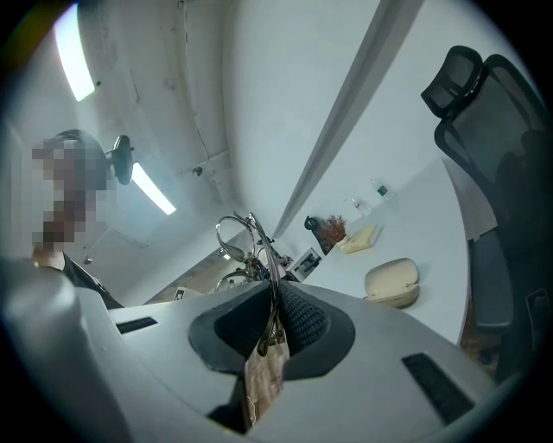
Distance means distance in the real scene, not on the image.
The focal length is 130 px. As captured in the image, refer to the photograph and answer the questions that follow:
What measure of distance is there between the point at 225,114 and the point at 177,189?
1637mm

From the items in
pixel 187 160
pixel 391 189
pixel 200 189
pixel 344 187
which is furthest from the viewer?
pixel 200 189

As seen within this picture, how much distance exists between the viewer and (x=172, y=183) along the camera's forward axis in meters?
2.00

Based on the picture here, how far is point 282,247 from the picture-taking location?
3.29 metres

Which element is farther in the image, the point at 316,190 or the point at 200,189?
the point at 200,189

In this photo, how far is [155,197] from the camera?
5.058 ft

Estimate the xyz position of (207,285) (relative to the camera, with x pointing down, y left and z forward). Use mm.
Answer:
(2639, 2663, 4427)

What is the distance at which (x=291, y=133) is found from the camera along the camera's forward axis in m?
1.06

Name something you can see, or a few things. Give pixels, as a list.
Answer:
- case (392,282)
- glasses (245,238)

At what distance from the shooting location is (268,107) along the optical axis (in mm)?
1049

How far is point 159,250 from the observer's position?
2608 millimetres

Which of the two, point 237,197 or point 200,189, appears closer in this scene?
point 200,189

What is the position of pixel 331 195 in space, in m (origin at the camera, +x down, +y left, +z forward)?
(-0.236, -0.588, 1.329)

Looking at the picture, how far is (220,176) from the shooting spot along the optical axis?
2.61m

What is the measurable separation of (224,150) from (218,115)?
2.184 ft

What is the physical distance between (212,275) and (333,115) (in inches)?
224.33

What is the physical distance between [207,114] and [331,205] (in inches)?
81.82

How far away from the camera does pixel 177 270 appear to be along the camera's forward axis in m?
2.57
